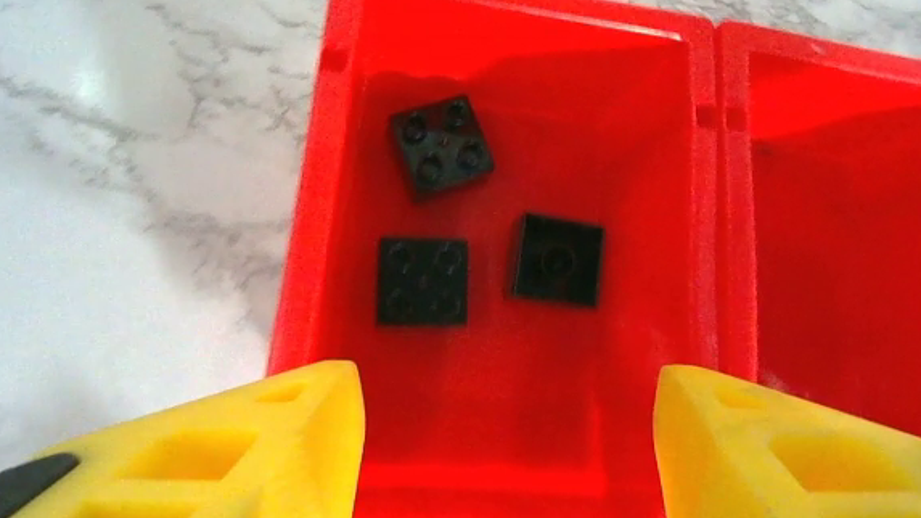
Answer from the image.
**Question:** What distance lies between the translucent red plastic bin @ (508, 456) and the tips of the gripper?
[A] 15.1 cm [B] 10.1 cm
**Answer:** A

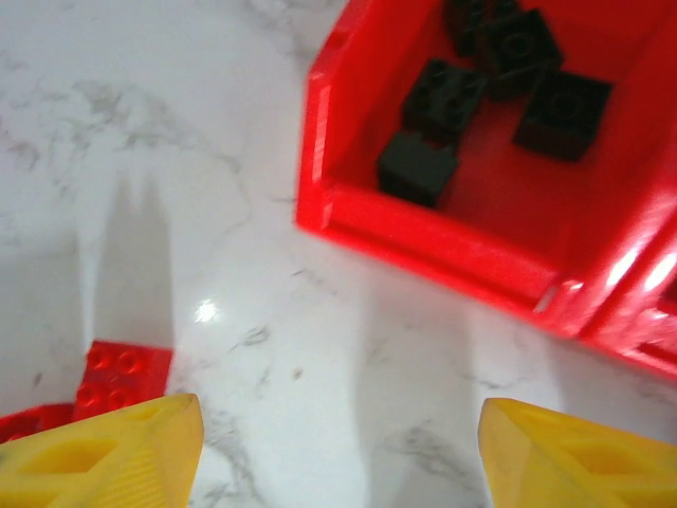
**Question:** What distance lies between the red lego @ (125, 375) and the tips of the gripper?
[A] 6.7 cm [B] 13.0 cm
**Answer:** B

